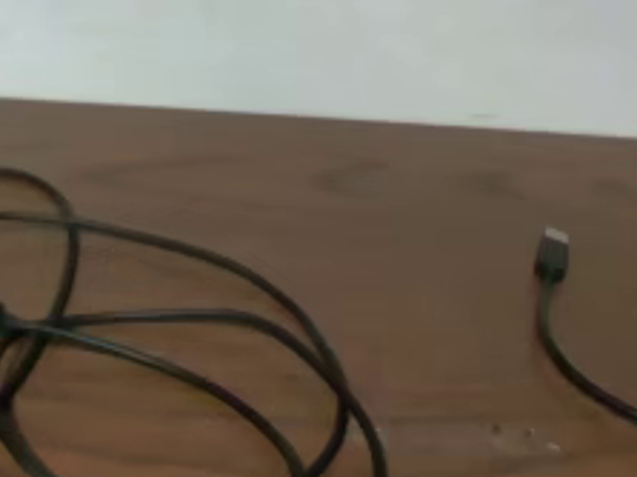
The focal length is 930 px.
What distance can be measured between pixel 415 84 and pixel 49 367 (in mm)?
328

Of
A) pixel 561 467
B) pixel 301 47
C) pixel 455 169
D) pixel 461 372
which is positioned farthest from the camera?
pixel 301 47

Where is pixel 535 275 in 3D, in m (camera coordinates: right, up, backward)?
(0.107, -0.018, -0.463)

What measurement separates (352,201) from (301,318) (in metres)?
0.12

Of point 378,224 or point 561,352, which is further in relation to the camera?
point 378,224

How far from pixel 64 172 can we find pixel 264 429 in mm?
242

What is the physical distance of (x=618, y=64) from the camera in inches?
23.77

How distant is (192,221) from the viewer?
0.49 meters

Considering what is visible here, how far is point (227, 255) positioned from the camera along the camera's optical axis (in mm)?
460

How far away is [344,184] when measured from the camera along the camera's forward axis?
1.748 ft

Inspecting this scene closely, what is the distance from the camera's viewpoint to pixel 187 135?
1.898ft

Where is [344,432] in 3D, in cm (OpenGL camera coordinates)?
(1.0, -7.4, -35.3)

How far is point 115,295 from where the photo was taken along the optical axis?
0.42 meters

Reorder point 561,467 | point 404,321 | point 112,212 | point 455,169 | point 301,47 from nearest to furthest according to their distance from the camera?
point 561,467, point 404,321, point 112,212, point 455,169, point 301,47

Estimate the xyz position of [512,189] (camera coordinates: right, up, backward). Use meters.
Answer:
(0.111, 0.028, -0.539)

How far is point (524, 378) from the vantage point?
0.39 meters

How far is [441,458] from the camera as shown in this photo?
1.135 ft

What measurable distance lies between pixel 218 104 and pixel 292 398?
0.970ft

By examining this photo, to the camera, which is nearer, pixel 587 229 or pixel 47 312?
pixel 47 312

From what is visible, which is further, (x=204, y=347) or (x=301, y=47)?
(x=301, y=47)

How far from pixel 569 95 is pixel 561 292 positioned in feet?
0.69

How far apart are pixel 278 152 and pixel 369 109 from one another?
0.09 meters

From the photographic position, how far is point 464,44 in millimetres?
597
